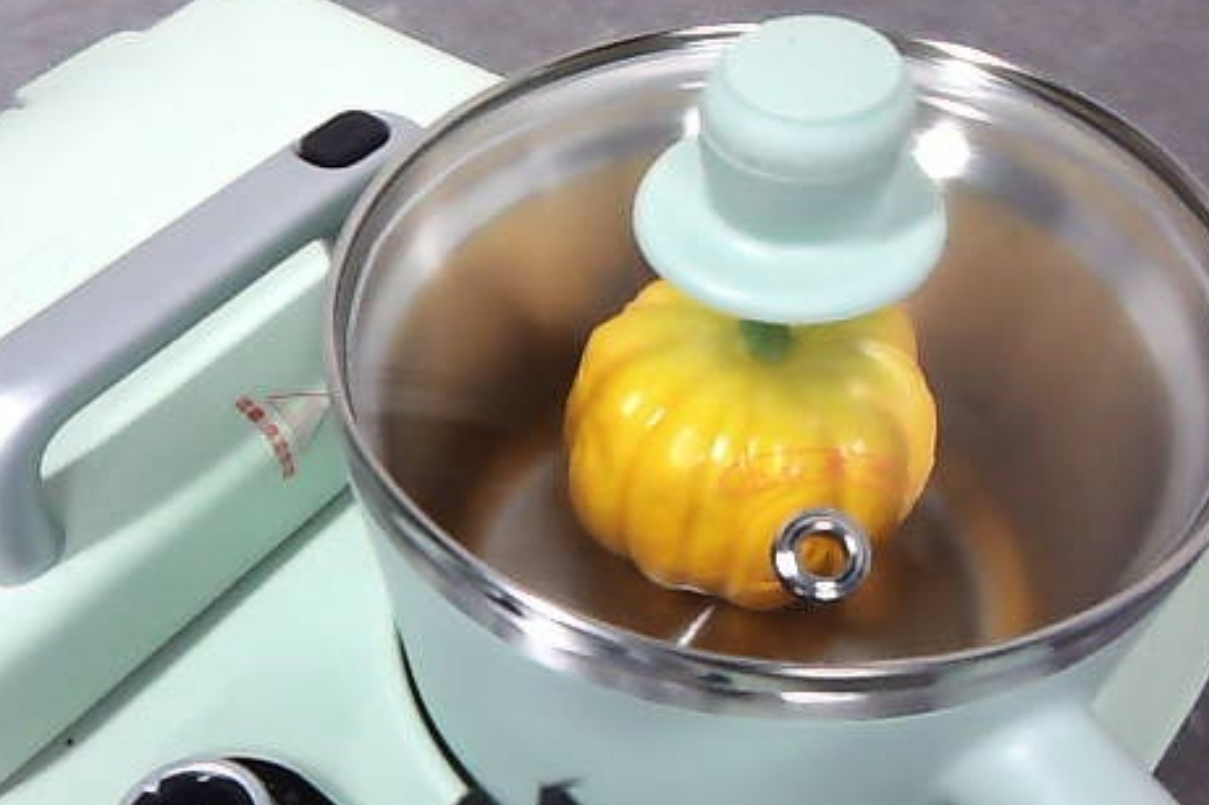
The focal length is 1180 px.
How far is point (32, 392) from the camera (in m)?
0.233
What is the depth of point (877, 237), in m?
0.184
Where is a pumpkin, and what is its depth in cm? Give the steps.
Position in the image: (712, 426)
Edge pixels: (564, 429), (929, 469)
Apparent size = √((929 - 564)² + (469 - 429)²) = 367 px
Actual size ≈ 7.9 cm
Distance from the camera = focal length · actual size / apparent size = 1180 · 7.9 / 367 = 25.4 cm
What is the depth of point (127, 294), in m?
0.245
